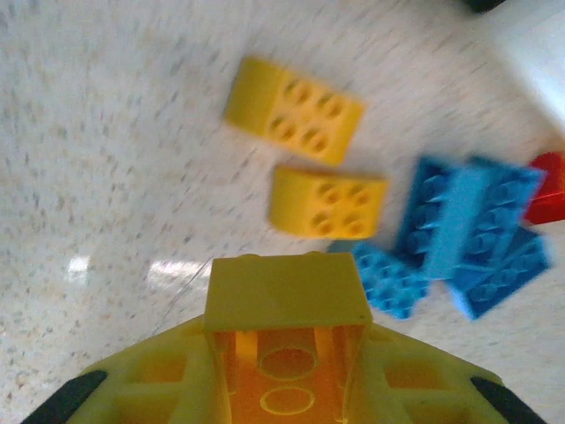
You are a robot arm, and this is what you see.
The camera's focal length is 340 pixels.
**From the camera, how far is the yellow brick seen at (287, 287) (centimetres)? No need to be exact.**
8 centimetres.

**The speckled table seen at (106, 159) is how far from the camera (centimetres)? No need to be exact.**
15 centimetres from the camera.

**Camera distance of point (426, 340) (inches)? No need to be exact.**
About 10 inches from the camera.

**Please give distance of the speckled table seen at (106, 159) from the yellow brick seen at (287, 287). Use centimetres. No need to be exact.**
12 centimetres or so.

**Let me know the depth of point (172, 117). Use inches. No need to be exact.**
Close to 6 inches.

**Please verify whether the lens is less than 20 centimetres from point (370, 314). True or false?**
True.

